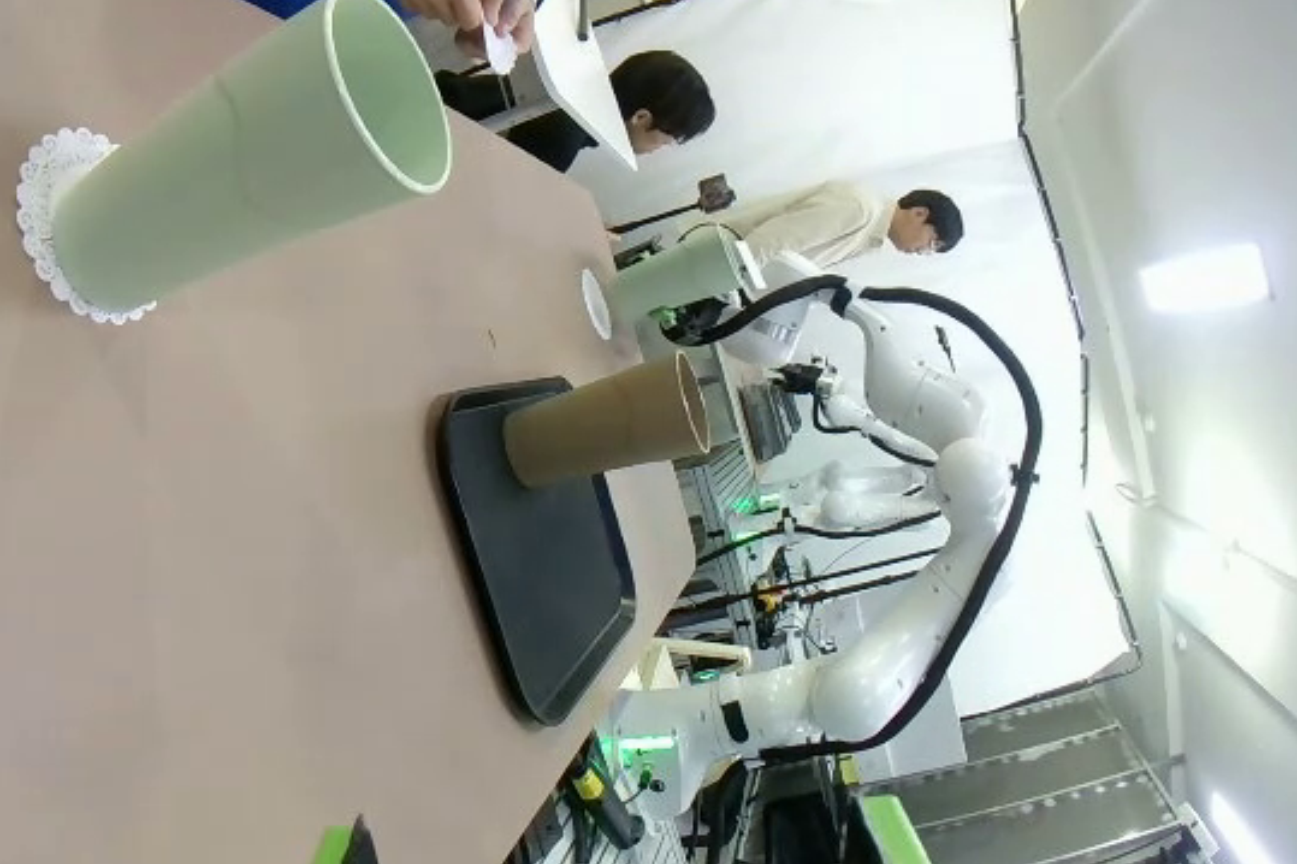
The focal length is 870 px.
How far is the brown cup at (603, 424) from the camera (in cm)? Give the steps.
True span: about 7.1 cm
Opposite edges: (592, 383), (616, 469)
Span in the image = sqrt((616 - 592)^2 + (469 - 383)^2) = 89 px
Depth = focal length * true span / span in the image = 870 * 7.1 / 89 = 69.4 cm
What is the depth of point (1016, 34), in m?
2.580
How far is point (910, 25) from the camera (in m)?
2.608
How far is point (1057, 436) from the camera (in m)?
3.543
